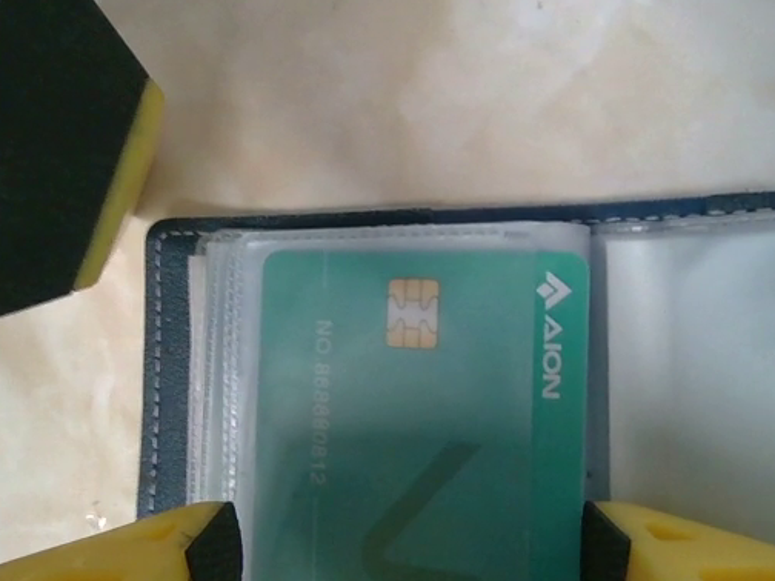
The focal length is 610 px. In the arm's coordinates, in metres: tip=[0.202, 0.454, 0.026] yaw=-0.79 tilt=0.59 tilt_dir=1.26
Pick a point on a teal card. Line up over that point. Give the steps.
Teal card: at (423, 437)
Where the gripper would land: (411, 533)
Error right in the picture ≈ 0.002 m
Error up in the picture ≈ 0.015 m
Picture right, in the arm's axes = (cos(yaw), sin(yaw)) = (cos(-0.79), sin(-0.79)) = (0.704, -0.710)
Picture up, in the arm's axes = (-sin(yaw), cos(yaw)) = (0.710, 0.704)
Move = error right · picture right + error up · picture up = 0.002 · (0.704, -0.710) + 0.015 · (0.710, 0.704) = (0.012, 0.009) m
Target = tip + move = (0.202, 0.454) + (0.012, 0.009) = (0.214, 0.463) m
Length of the move = √(0.012² + 0.009²) = 0.015 m
Lined up before the move (within 0.02 m)? 0.015 < 0.02, so yes
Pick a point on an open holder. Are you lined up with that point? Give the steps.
Open holder: at (169, 374)
Where the gripper would land: (411, 533)
Error right in the picture ≈ -0.056 m
Error up in the picture ≈ 0.023 m
Picture right, in the arm's axes = (cos(yaw), sin(yaw)) = (cos(-0.79), sin(-0.79)) = (0.704, -0.710)
Picture up, in the arm's axes = (-sin(yaw), cos(yaw)) = (0.710, 0.704)
Move = error right · picture right + error up · picture up = -0.056 · (0.704, -0.710) + 0.023 · (0.710, 0.704) = (-0.023, 0.056) m
Target = tip + move = (0.202, 0.454) + (-0.023, 0.056) = (0.179, 0.510) m
Length of the move = √((-0.023)² + 0.056²) = 0.061 m
Lined up (within 0.02 m)? 0.061 ≥ 0.02, so no
